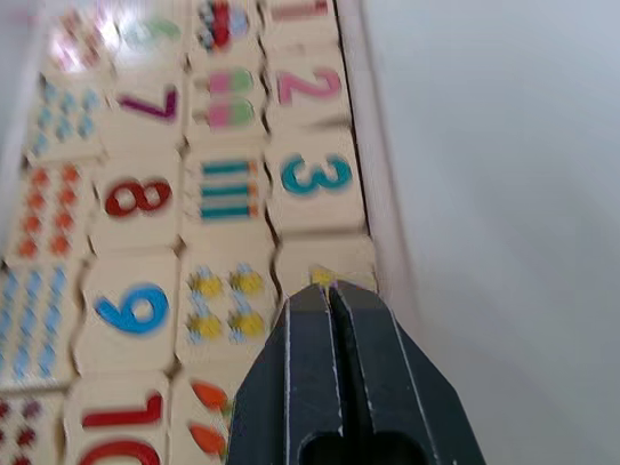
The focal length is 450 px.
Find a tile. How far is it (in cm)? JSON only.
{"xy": [129, 291], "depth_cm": 12.7}
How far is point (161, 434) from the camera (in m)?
0.112
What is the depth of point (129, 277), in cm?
12.9
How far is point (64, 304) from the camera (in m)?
0.128
